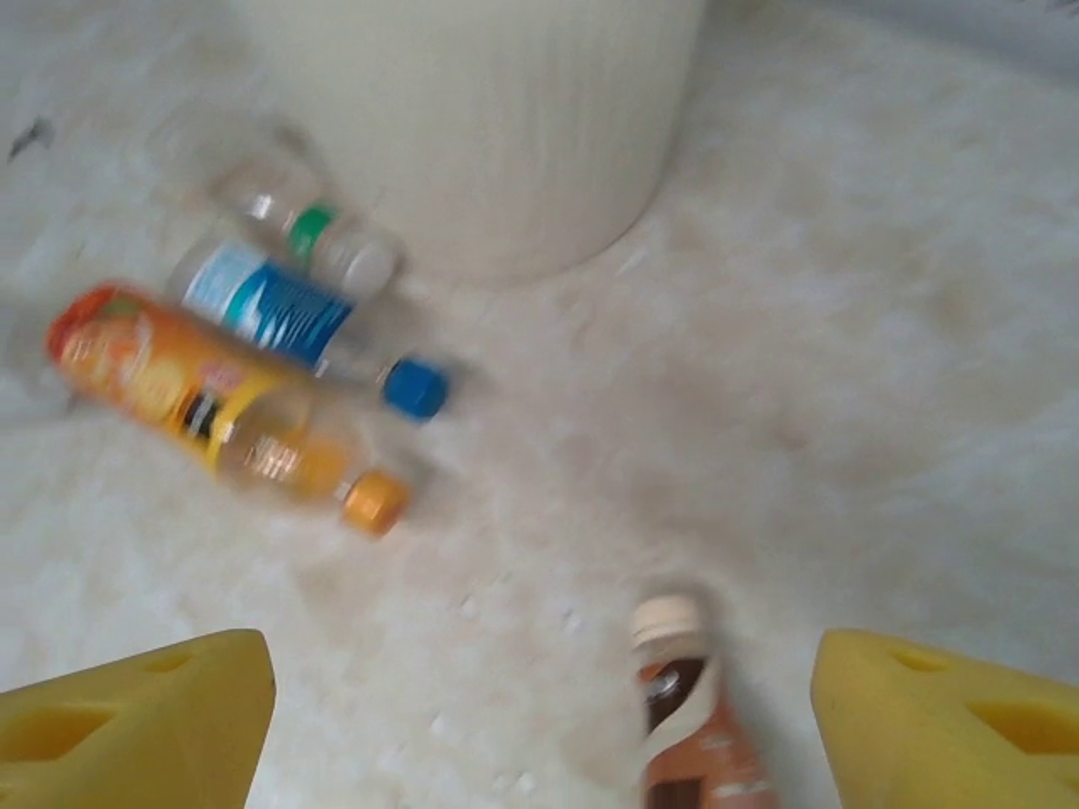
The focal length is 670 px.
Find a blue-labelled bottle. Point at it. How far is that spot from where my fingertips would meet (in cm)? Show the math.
Where the fingertips would meet: at (544, 662), depth ≈ 9.3 cm
Blue-labelled bottle: at (226, 282), depth ≈ 34.5 cm
Ahead = object depth - fingertip depth = 34.5 - 9.3 = 25.2 cm
Right of the fingertips ≈ -16.4 cm
Down from the fingertips ≈ -10.3 cm
Total distance = √(ahead² + right² + down²) = √(25.2² + (-16.4)² + (-10.3)²) = 31.8 cm
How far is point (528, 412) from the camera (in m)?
0.370
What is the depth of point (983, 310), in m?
0.385
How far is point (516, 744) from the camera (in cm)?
30.3
